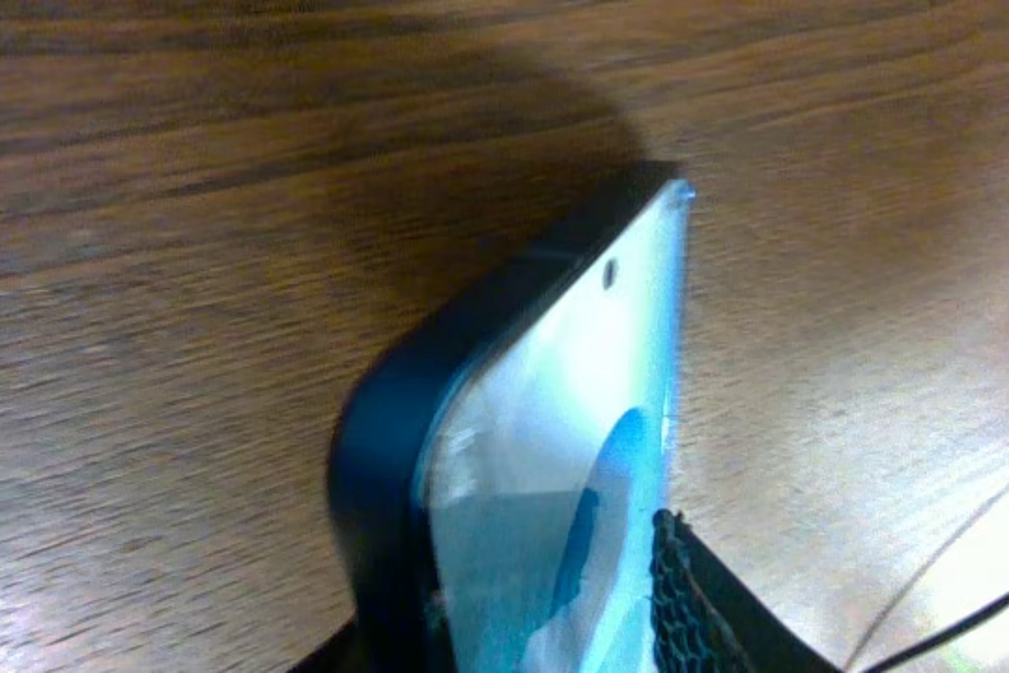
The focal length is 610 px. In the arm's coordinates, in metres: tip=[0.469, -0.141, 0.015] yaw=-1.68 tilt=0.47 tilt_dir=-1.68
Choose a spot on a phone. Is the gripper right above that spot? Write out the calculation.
Phone: pixel (570, 408)
Going straight down, the gripper lands at: (563, 552)
Offset right in the picture ≈ 0.000 m
Offset up in the picture ≈ 0.028 m
Picture right, in the arm's axes = (cos(yaw), sin(yaw)) = (cos(-1.68), sin(-1.68)) = (-0.109, -0.994)
Picture up, in the arm's axes = (-sin(yaw), cos(yaw)) = (0.994, -0.109)
Move = offset right × picture right + offset up × picture up = 0.000 × (-0.109, -0.994) + 0.028 × (0.994, -0.109) = (0.028, -0.003) m
New position = tip + move = (0.469, -0.141) + (0.028, -0.003) = (0.497, -0.144) m
Distance to move = √(0.028² + (-0.003)²) = 0.028 m
Lined up (within 0.02 m)? 0.028 ≥ 0.02, so no
